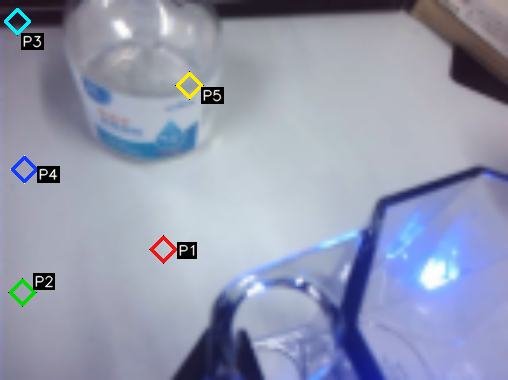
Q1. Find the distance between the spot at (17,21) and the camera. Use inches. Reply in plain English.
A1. 10.8 in or so.

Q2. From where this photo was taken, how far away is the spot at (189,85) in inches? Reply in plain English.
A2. The camera is 7.7 in from the spot at (189,85).

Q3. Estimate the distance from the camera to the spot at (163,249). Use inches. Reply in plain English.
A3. Around 8.5 in.

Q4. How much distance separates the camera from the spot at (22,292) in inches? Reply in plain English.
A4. Maybe 7.5 in.

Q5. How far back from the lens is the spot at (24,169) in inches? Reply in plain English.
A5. The spot at (24,169) sits about 8.8 in away.

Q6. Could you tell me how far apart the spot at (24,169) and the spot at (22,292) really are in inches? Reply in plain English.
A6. That's roughly 3.0 in.

